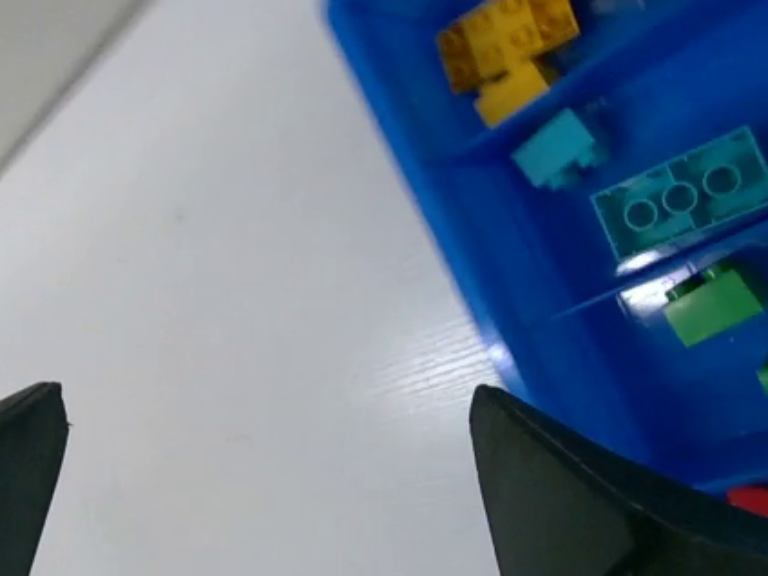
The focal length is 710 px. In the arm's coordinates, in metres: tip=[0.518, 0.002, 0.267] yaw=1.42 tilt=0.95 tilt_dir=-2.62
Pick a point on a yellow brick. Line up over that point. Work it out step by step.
Yellow brick: at (520, 24)
Going straight down, the gripper lands at: (627, 282)
Error right in the picture ≈ -0.050 m
Error up in the picture ≈ 0.116 m
Picture right, in the arm's axes = (cos(yaw), sin(yaw)) = (cos(1.42), sin(1.42)) = (0.150, 0.989)
Picture up, in the arm's axes = (-sin(yaw), cos(yaw)) = (-0.989, 0.150)
Move = error right × picture right + error up × picture up = -0.050 × (0.150, 0.989) + 0.116 × (-0.989, 0.150) = (-0.122, -0.032) m
New position = tip + move = (0.518, 0.002) + (-0.122, -0.032) = (0.396, -0.030) m
Distance to move = √((-0.122)² + (-0.032)²) = 0.126 m
Lined up before the move (within 0.02 m)? 0.126 ≥ 0.02, so no
